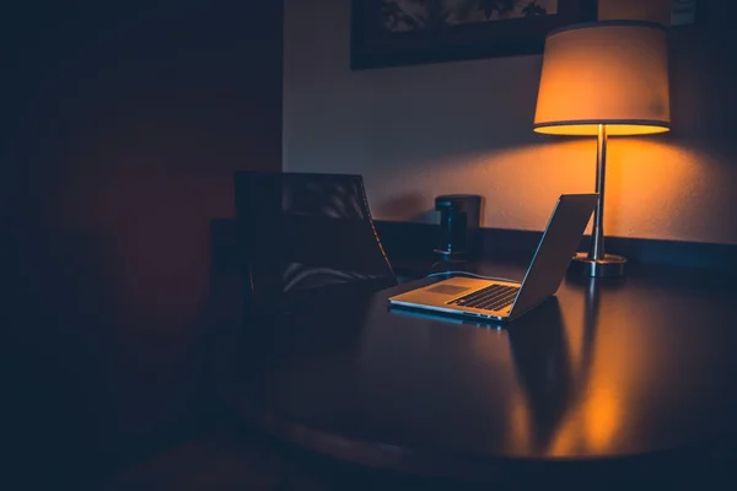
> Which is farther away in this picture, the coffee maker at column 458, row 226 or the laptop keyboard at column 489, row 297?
The more distant is the coffee maker.
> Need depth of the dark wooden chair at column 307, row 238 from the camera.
Roughly 7.4ft.
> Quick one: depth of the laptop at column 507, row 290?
Maybe 6.5ft.
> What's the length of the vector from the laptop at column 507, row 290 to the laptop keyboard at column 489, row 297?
About 0.4ft.
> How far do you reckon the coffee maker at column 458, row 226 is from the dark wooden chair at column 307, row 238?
I get 2.0ft.
